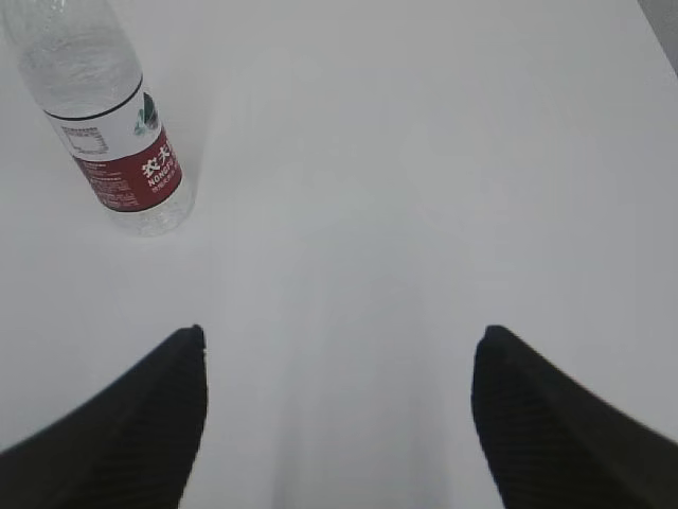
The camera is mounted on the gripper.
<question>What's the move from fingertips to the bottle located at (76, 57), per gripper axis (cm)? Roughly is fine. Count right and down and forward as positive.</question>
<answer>[-13, -4, 20]</answer>
